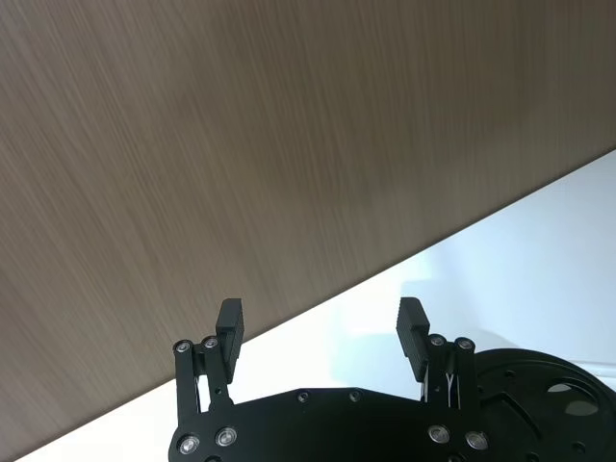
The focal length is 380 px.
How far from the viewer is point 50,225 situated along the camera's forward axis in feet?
1.01

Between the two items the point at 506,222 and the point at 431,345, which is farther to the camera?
the point at 506,222

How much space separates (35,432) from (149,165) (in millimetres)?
275

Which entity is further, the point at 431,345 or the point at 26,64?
the point at 26,64

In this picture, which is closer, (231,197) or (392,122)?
(231,197)

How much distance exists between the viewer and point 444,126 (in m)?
0.44

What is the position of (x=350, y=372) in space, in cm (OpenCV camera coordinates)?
(3.9, 12.6, 34.0)

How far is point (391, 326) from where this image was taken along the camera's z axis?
1.243 ft

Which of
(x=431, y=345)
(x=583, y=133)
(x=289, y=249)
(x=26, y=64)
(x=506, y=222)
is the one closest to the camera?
(x=431, y=345)

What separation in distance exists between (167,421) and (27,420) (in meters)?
0.13

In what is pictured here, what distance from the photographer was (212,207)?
359mm

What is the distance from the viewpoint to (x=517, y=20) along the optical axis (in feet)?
1.41

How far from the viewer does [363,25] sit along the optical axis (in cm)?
36.2

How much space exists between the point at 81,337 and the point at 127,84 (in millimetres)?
228

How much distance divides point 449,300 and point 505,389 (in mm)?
224

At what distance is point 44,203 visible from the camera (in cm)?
30.1

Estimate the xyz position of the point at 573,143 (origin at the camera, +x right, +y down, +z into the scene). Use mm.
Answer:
(386, -129, 544)

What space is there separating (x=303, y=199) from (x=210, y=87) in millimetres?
141

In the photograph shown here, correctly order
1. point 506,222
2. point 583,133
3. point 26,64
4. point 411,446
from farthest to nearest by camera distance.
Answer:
1. point 583,133
2. point 506,222
3. point 26,64
4. point 411,446

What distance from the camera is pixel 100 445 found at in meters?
0.34

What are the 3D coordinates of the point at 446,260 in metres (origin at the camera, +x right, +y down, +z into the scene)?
(0.166, 0.033, 0.452)

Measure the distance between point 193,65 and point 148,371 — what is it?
0.969 ft

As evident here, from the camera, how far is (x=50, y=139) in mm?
290
